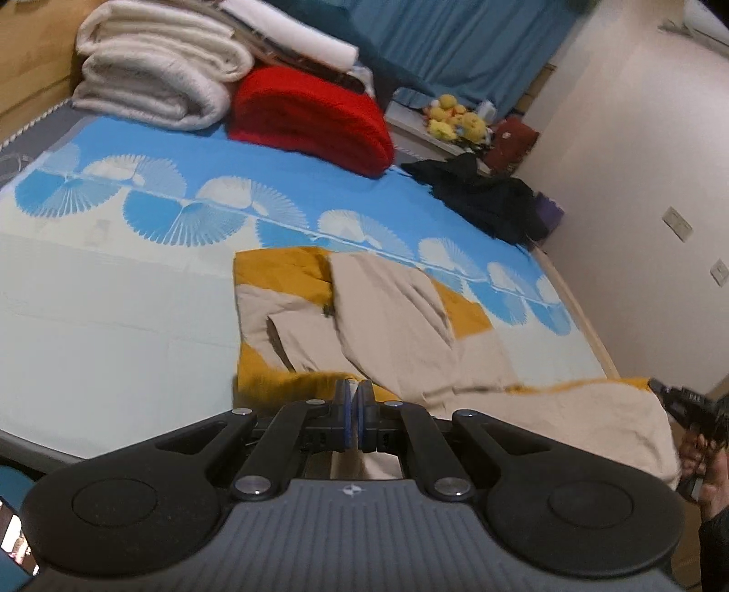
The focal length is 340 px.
Is it pixel [609, 208] or pixel [319, 221] that's closer to the camera?
A: pixel [319, 221] B: pixel [609, 208]
A
Pixel [336, 314] is how far from the camera?
A: 1.113 m B: 0.563 m C: 2.201 m D: 4.351 m
B
Taking depth into account, what's the distance between pixel [563, 252] and pixel [157, 224]?
A: 2.749 m B: 1.927 m
B
Is pixel [235, 59] more in the foreground than pixel [563, 252]?
A: Yes B: No
A
Has pixel [412, 378] got more than 0.8 m of space between it and the camera?
A: Yes B: No
B
